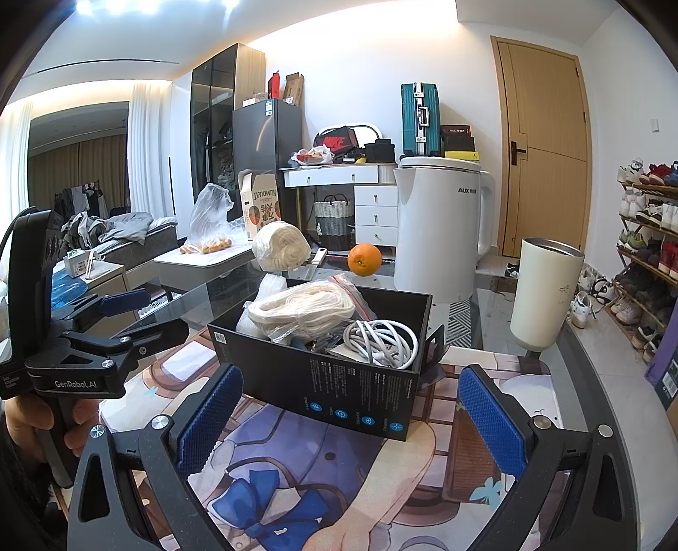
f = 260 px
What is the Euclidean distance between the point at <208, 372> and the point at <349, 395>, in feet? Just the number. 0.6
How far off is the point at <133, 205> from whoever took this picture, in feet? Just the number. 8.4
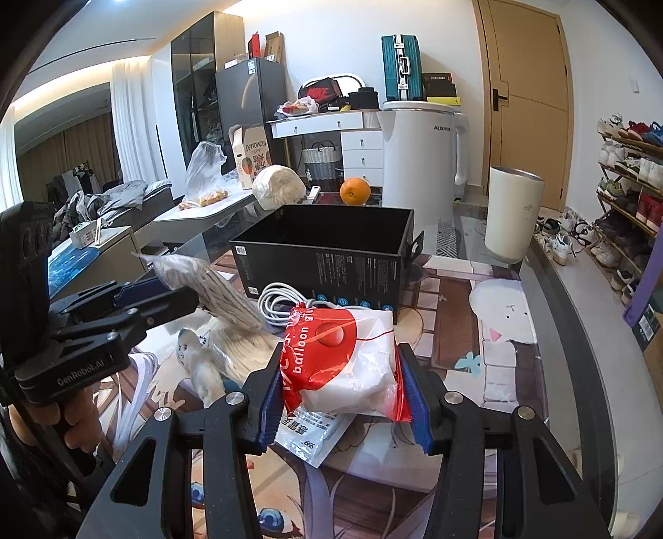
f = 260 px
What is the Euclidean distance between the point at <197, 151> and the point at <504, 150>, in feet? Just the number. 7.8
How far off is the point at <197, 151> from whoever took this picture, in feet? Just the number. 3.2
